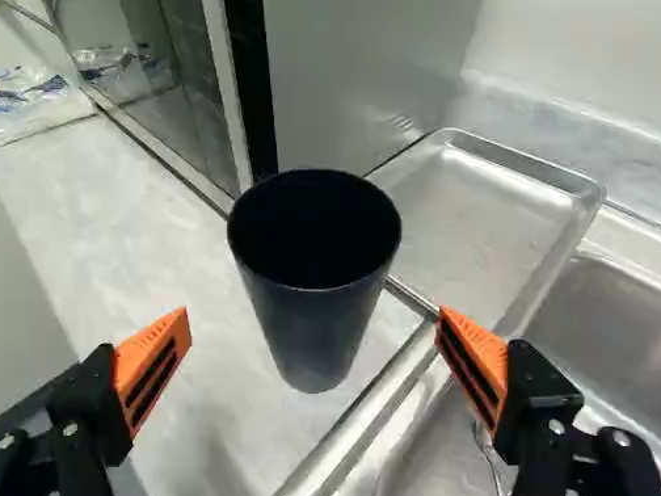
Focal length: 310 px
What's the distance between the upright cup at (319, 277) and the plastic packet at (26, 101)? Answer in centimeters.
Estimated: 66.2cm.
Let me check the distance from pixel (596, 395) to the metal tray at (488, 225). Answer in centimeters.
28.4cm or so.
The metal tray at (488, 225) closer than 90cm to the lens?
Yes
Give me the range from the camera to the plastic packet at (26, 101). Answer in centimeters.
Around 51.2cm.
